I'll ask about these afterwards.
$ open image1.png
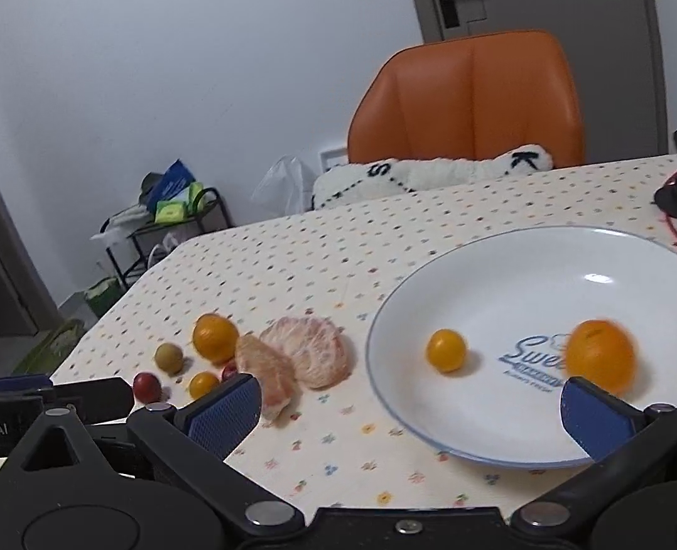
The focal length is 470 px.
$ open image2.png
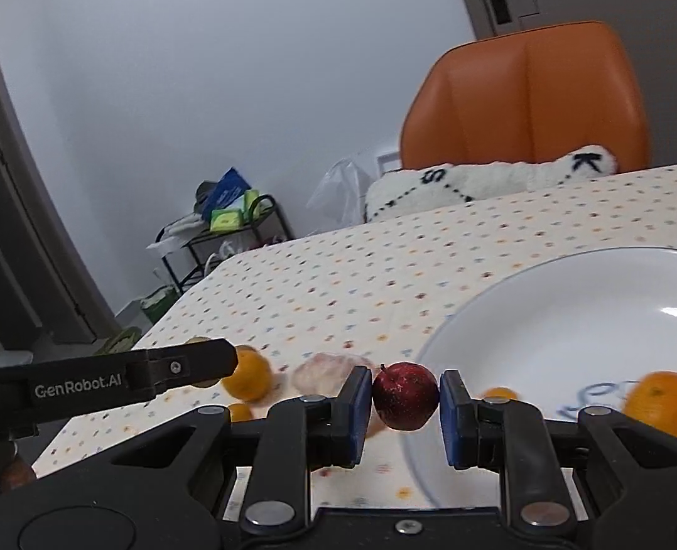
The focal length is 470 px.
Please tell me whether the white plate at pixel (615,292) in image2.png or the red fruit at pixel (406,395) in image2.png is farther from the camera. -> The white plate
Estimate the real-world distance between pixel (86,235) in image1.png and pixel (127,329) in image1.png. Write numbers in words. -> Eight feet
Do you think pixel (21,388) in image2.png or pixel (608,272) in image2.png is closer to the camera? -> Pixel (21,388) in image2.png
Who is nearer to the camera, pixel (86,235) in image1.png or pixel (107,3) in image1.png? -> Pixel (107,3) in image1.png
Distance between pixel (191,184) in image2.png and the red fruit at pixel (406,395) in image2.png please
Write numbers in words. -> Seven feet
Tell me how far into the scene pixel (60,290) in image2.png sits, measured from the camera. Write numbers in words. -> Nine feet
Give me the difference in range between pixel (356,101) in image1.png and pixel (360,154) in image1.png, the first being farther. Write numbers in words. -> Three feet
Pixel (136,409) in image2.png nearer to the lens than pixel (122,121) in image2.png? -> Yes
